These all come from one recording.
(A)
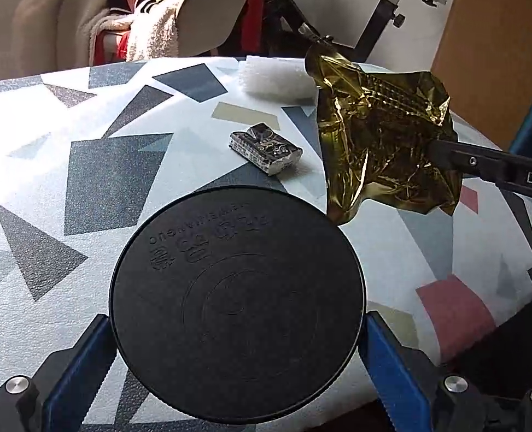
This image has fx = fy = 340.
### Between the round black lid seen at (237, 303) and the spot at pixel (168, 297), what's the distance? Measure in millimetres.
approx. 24 millimetres

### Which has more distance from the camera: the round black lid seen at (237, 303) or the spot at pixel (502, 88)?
the spot at pixel (502, 88)

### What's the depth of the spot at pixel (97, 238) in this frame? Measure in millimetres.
approx. 245 millimetres

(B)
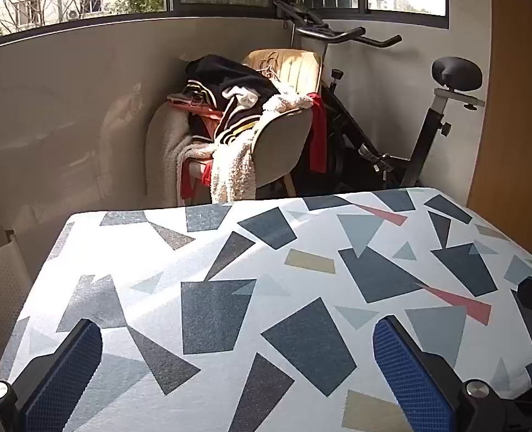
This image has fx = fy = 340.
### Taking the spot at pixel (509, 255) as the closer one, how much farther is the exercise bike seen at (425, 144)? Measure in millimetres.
approx. 625 millimetres

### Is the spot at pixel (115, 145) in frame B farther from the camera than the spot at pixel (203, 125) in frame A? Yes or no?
yes

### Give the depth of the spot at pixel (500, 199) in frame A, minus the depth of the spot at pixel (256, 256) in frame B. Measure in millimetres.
-189 millimetres

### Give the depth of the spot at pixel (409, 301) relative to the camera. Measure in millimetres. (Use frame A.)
approx. 250 millimetres

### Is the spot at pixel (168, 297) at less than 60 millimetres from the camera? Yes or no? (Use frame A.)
no

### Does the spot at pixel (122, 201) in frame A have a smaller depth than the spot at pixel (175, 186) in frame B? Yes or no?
yes

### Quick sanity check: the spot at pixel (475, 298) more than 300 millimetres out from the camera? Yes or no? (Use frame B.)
yes

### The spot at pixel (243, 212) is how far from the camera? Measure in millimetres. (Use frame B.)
approx. 718 millimetres

